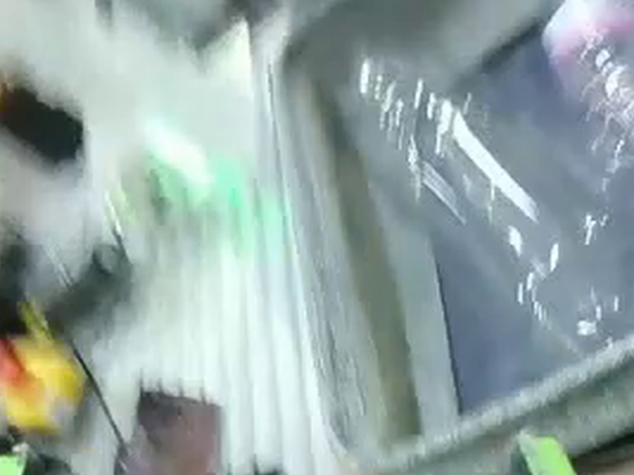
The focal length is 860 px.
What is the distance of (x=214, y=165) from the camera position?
0.907 m

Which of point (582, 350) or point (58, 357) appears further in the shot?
point (58, 357)

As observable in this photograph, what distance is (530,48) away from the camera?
49.2 cm

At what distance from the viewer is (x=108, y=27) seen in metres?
0.804

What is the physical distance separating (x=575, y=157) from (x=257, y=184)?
1.577ft

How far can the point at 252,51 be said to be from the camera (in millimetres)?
977

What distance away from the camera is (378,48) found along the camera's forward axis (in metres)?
0.529

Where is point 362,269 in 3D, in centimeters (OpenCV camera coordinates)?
(2.3, 1.6, 44.4)

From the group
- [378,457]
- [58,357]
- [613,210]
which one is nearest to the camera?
[378,457]

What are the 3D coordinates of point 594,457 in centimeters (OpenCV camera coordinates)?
(12.5, 9.7, 36.4)

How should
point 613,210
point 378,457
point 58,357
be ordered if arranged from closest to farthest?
point 378,457 < point 613,210 < point 58,357

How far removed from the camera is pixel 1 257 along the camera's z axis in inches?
41.29

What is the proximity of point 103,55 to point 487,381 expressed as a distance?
544 mm

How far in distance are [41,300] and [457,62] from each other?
2.119 feet

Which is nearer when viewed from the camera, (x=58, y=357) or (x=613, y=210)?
(x=613, y=210)

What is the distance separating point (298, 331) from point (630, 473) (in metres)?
0.421

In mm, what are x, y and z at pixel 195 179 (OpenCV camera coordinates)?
(-127, -61, 900)

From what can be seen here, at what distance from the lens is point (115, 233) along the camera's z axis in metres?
0.917

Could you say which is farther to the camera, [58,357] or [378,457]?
[58,357]

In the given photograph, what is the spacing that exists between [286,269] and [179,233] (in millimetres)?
171

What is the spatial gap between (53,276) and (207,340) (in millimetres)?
270

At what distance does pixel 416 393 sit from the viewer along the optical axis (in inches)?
16.90

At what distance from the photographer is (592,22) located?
15.97 inches
